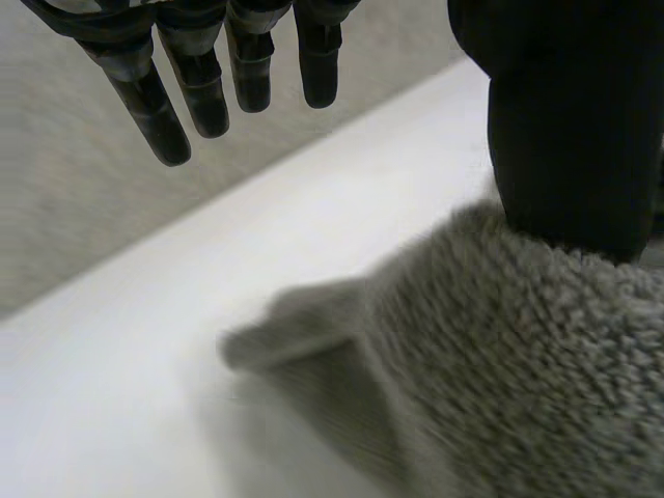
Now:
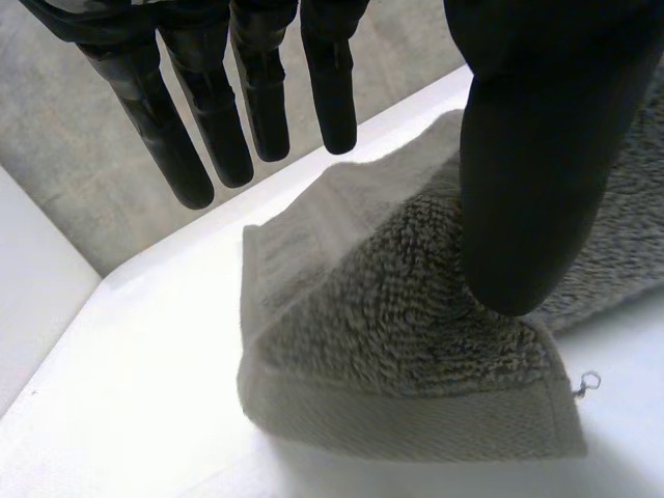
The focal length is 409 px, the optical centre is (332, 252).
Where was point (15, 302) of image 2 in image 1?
out of view
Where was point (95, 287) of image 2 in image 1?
out of view
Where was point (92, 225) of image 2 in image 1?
out of view
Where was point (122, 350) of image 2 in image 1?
out of view
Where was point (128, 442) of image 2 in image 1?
out of view
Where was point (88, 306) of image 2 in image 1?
out of view
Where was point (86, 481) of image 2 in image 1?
out of view
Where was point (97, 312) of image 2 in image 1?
out of view
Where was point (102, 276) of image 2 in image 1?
out of view
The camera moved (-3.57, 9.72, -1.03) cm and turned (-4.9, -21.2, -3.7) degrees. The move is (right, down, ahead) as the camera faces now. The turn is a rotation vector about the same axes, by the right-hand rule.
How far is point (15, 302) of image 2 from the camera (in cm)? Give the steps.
In image 1: out of view, so can't triangulate
Estimated depth ≈ 46.0 cm
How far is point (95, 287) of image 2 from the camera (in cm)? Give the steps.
In image 1: out of view, so can't triangulate
Estimated depth ≈ 61.8 cm
